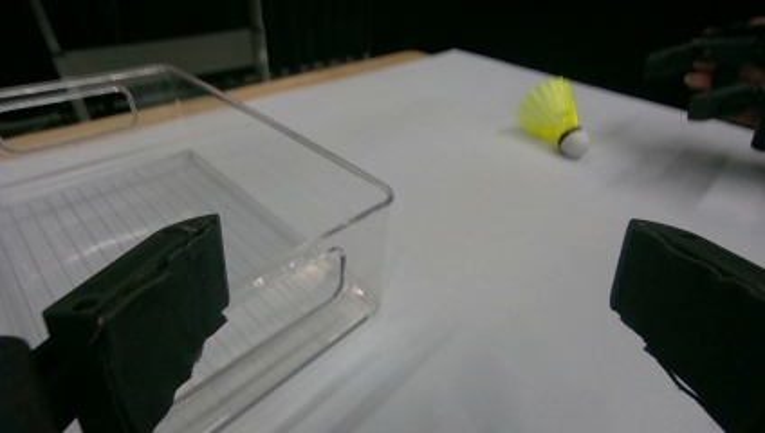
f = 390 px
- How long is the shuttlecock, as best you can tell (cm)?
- 7.5 centimetres
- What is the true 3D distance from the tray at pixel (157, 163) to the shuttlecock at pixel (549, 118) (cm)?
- 37.8 centimetres
